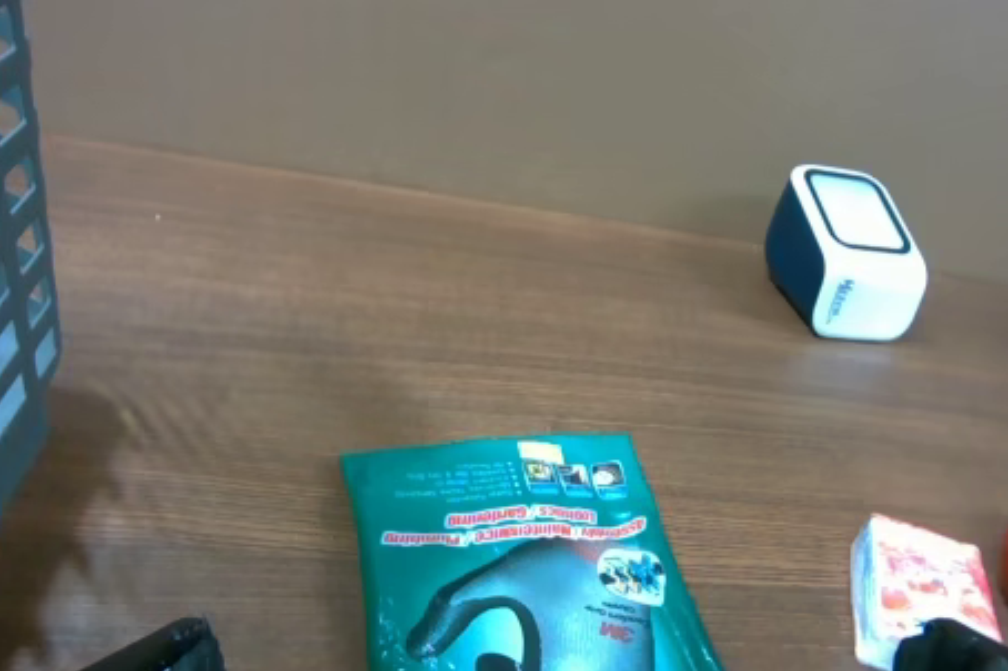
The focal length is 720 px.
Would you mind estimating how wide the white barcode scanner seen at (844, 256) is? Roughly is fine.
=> roughly 12 centimetres
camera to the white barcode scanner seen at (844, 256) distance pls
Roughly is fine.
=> 51 centimetres, roughly.
